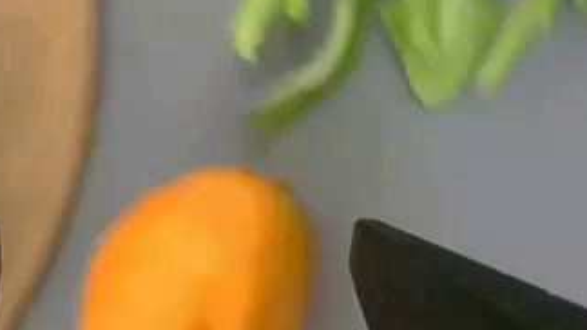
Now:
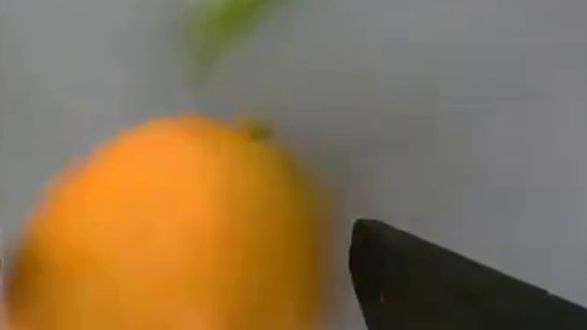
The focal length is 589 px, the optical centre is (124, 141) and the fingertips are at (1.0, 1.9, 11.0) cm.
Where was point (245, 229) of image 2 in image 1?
[274, 247]
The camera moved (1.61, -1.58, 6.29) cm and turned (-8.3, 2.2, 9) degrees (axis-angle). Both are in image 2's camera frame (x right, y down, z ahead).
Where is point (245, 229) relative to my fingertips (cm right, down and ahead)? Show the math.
Same point in image 1: (274, 247)
Lens distortion: small
With the camera's turn undone = (274, 247) rotated by (8.3, -2.2, -9) degrees = (256, 138)
Shift in y = 138 − 229 = -91 px
Pixels from centre = 138 − 141 = -3 px
Depth = (focal length × move down − pixels from centre × move ahead) / shift = (589 × (-1.58) − (-3) × 6.29) / (-91) = (-930.62 − (-18.87)) / (-91) = -911.75 / (-91) = 10.0 cm
Right of the camera = (x − centre x) × depth / focal length = (245 − 124) × 10.0 / 589 = 2.1 cm
Down from the camera = (y − centre y) × depth / focal length = (229 − 141) × 10.0 / 589 = 1.5 cm
From the fingertips = (right, down, depth) − fingertips = (2.1, 1.5, 10.0) − (1.0, 1.9, 11.0) = (1.1, -0.4, -1.0) cm
Is that point where the fingertips would close? yes
